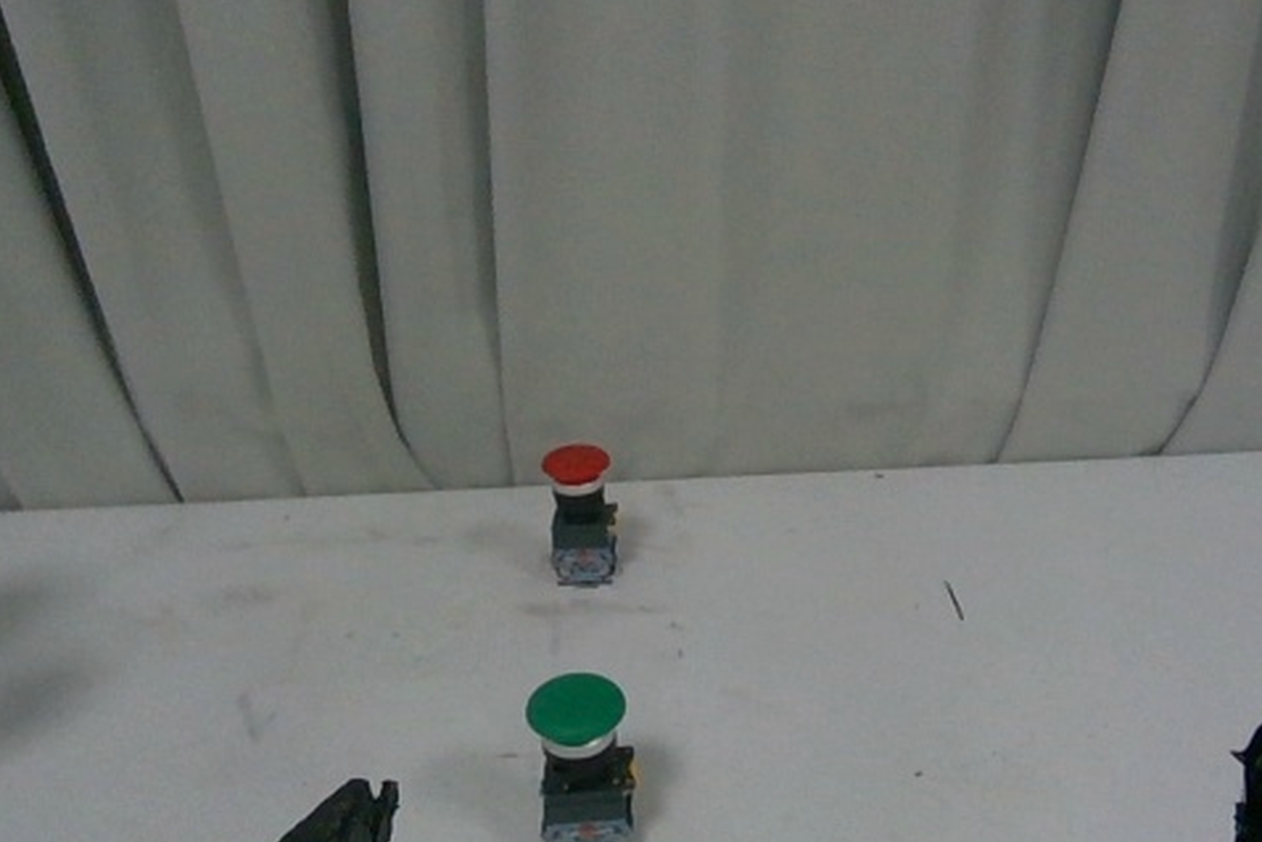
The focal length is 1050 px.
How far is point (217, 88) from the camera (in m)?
0.55
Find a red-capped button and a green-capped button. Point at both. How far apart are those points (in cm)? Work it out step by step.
Red-capped button: at (576, 463), depth ≈ 58.7 cm
Green-capped button: at (576, 708), depth ≈ 40.4 cm
Gap across the image ≈ 11.1 cm
Depth gap = 58.7 - 40.4 = 18.3 cm
Total distance = √(gap across the image² + depth gap²) = √(11.1² + 18.3²) = 21.4 cm
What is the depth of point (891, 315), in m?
0.65
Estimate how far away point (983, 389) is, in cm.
69.0
